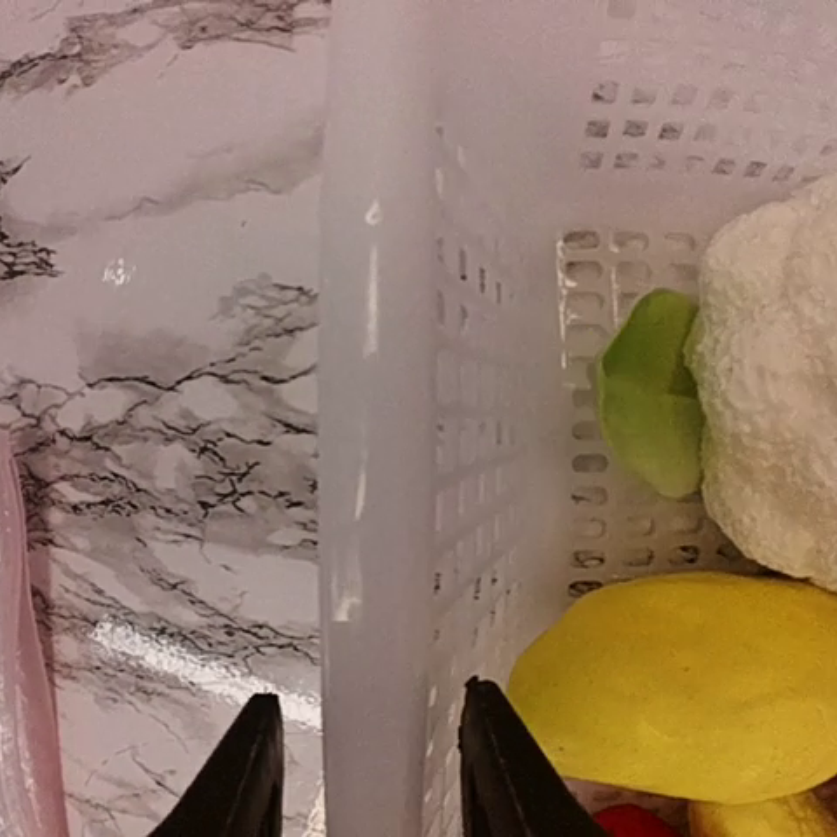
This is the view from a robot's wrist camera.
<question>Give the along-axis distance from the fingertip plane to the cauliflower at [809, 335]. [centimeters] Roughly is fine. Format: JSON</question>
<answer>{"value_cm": 4}</answer>
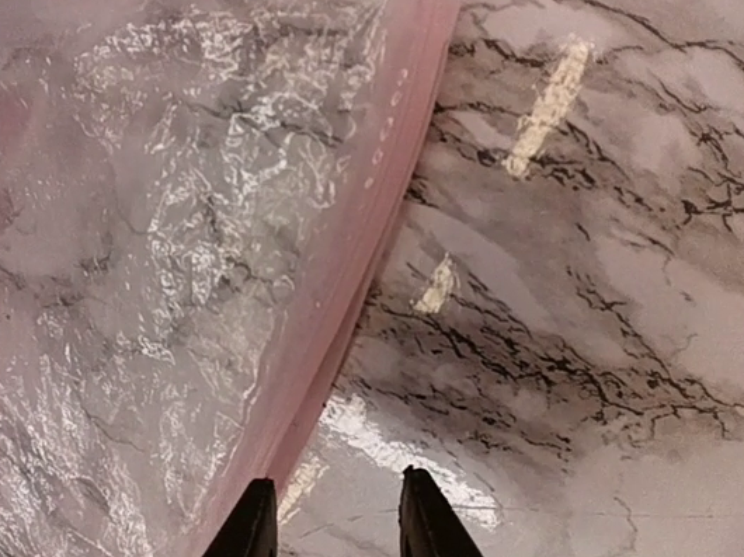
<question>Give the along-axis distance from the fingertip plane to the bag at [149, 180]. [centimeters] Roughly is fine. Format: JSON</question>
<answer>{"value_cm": 8}</answer>
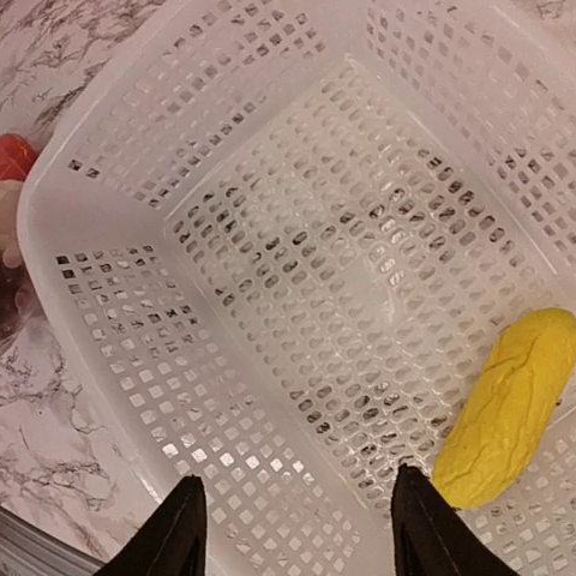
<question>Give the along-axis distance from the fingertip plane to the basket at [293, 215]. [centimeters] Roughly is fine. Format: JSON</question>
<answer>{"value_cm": 20}</answer>
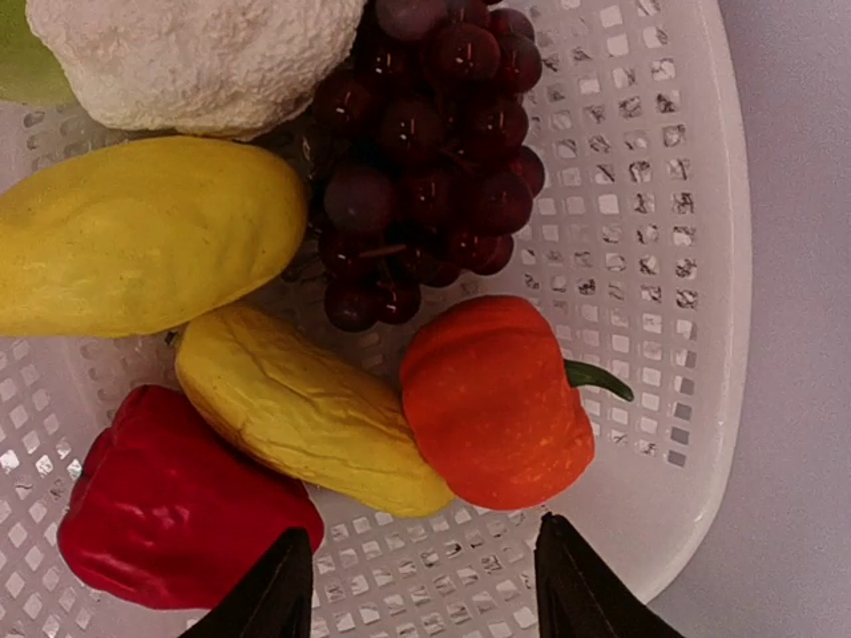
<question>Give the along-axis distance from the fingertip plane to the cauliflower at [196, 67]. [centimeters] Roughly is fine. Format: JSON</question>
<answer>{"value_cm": 5}</answer>
